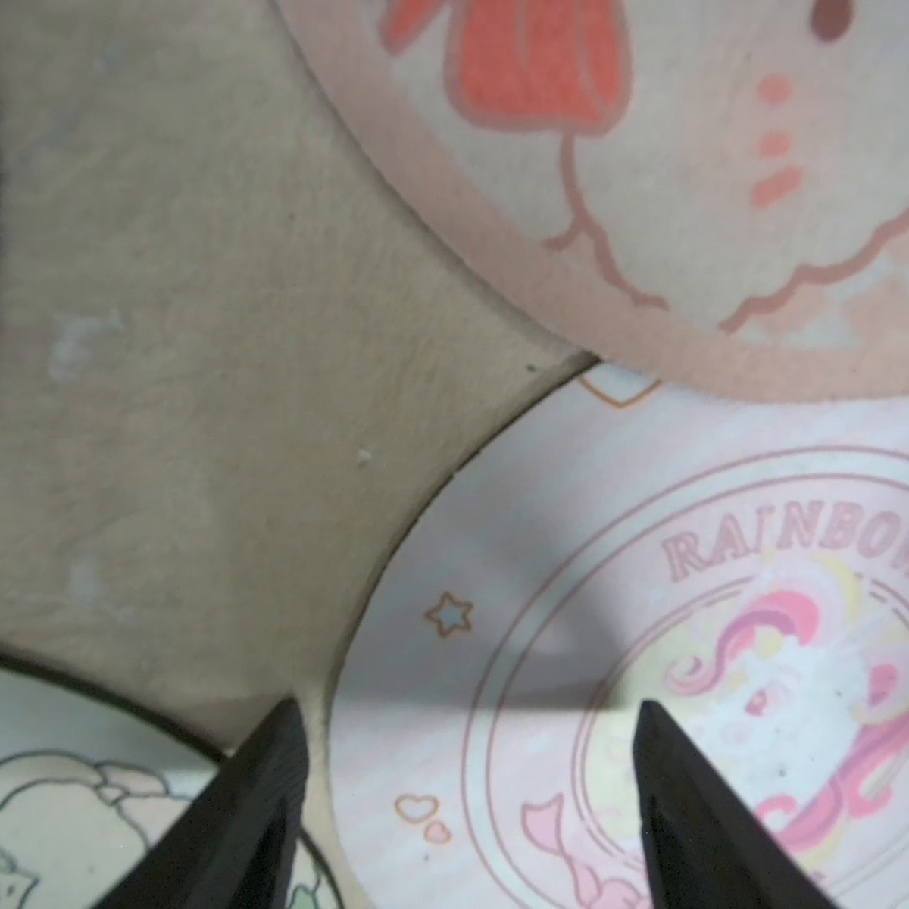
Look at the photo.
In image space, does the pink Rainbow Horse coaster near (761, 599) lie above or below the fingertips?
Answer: above
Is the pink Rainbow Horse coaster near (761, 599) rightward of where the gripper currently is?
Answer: yes
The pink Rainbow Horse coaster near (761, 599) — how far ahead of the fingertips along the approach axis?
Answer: approx. 14 mm
